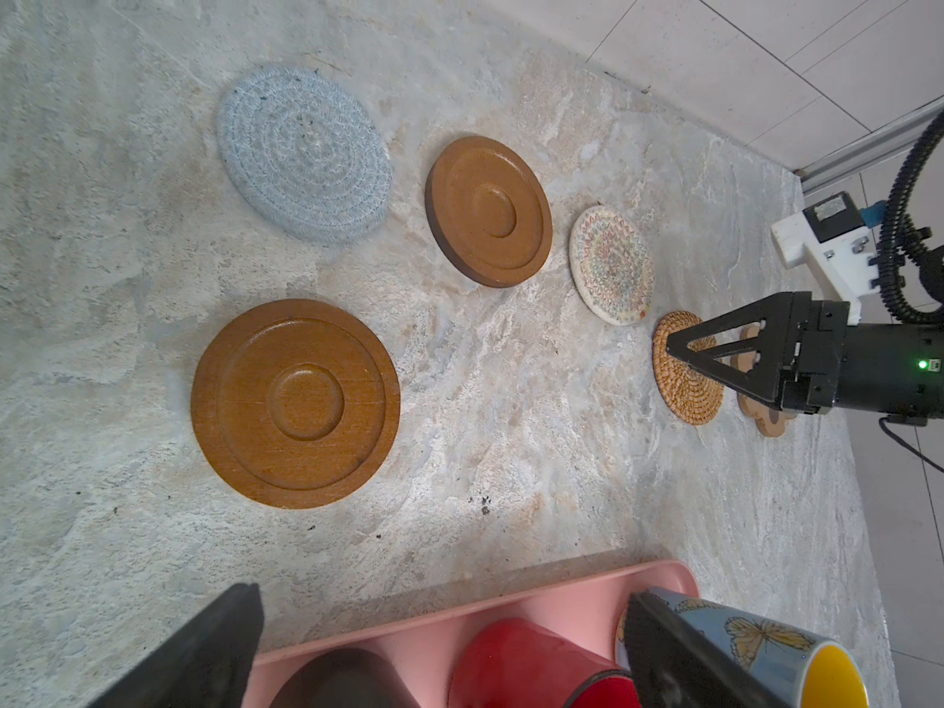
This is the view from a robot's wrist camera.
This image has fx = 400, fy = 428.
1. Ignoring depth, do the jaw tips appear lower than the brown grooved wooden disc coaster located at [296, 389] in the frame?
Yes.
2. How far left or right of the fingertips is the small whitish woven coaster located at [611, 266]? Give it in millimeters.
It comes to 156 millimeters right.
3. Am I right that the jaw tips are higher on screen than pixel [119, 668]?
Yes.
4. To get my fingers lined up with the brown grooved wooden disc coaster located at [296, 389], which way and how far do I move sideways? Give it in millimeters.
Approximately 81 millimeters left.
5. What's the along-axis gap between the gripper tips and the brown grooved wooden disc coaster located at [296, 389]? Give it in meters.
Looks like 0.137 meters.
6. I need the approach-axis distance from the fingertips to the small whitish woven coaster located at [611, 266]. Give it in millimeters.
Approx. 301 millimeters.
